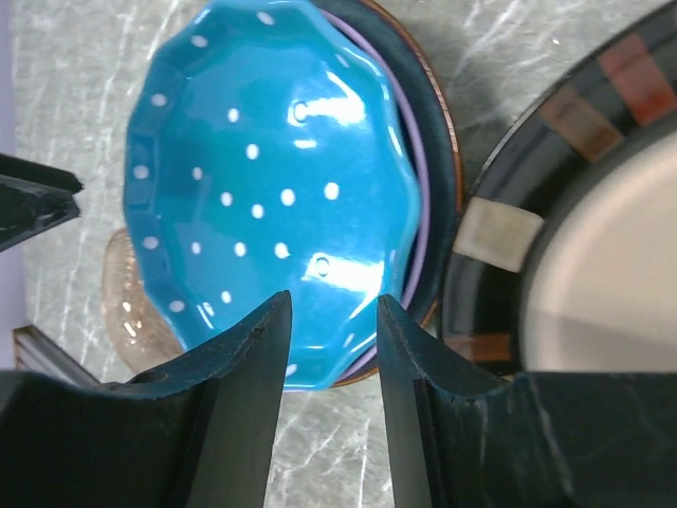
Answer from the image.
Q1. For the next grasp on the dark plate near (615, 95), shift left or shift right?
A1. Right

Q2. Q: lateral offset of the teal plate near (271, 180) from the end effector's fingertips.
A2. Left 1.3 inches

Q3. How far does the hand have to reach forward to get level with the dark plate near (615, 95)?
A3. 1.5 inches

Q4. In gripper-forward terms, how far away is the teal plate near (271, 180) from the tips?
A4. 3.3 inches

